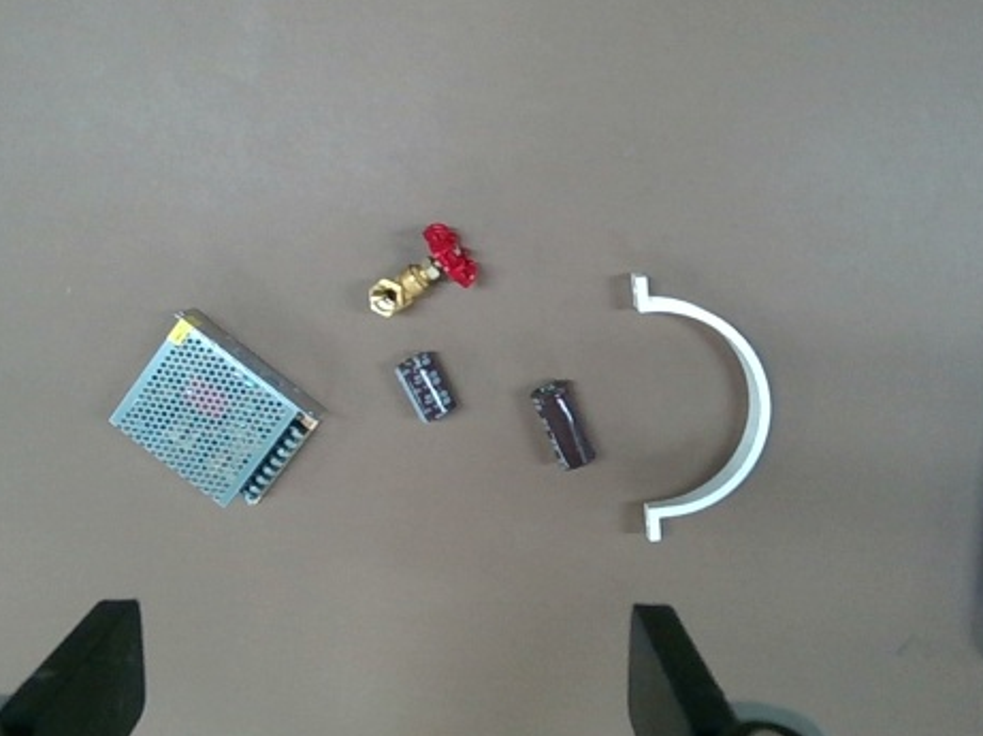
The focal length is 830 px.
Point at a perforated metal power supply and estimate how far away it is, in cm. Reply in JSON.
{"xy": [210, 410], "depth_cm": 60.9}
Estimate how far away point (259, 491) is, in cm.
63.7
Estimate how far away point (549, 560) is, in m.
0.647
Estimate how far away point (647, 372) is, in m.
0.620
